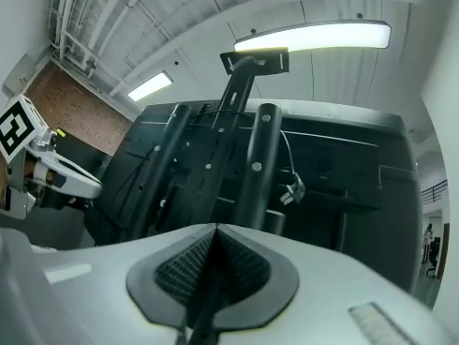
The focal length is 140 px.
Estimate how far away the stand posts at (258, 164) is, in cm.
21.3
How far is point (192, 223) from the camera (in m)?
0.245
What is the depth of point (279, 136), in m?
0.231
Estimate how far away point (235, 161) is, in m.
0.278
